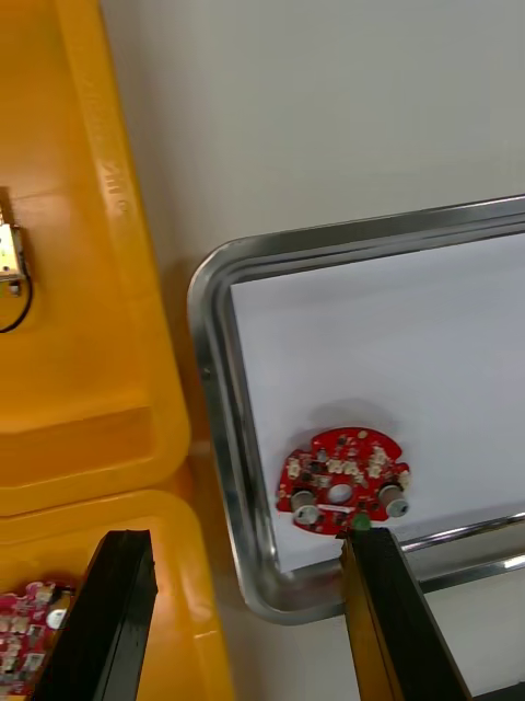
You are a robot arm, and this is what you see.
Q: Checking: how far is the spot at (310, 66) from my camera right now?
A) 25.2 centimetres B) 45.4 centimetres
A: A)
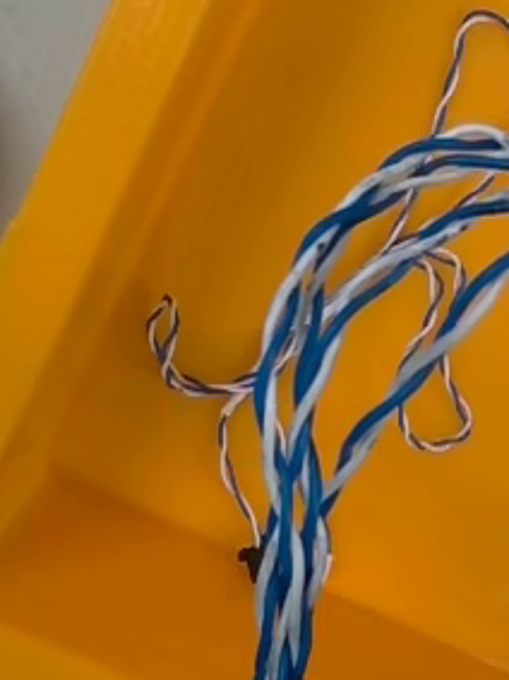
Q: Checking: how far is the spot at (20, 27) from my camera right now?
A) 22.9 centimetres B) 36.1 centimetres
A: A)
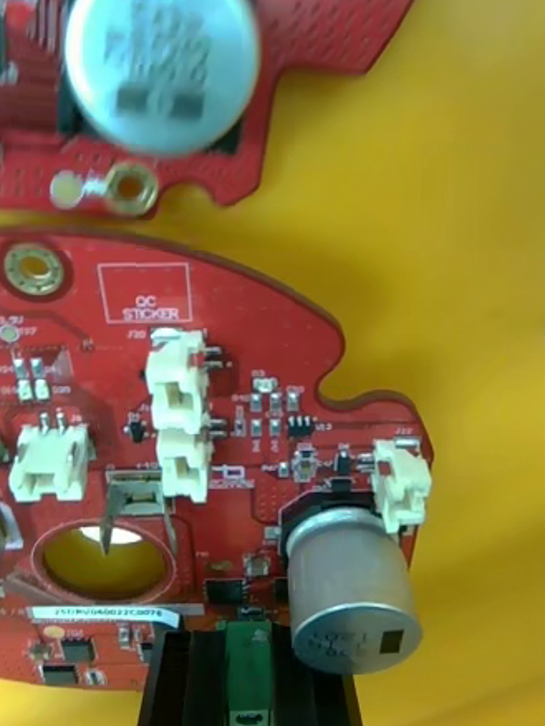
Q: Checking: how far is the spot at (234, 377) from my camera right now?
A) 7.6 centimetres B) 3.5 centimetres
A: A)
